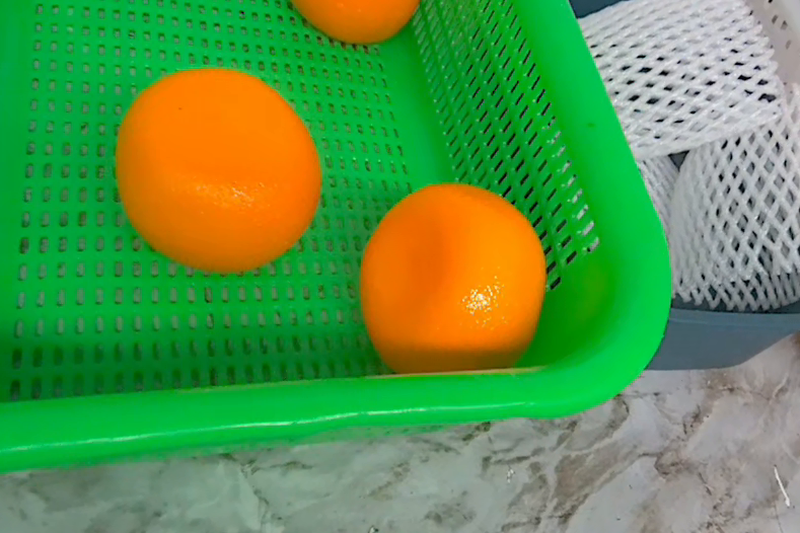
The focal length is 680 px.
Because of the bare orange @ column 214, row 145, which side of the frame is the risky lane, left or right? Answer: left
Should a rope on the bare orange @ column 214, row 145 be pulled rightwards to centre it in the frame? Answer: yes
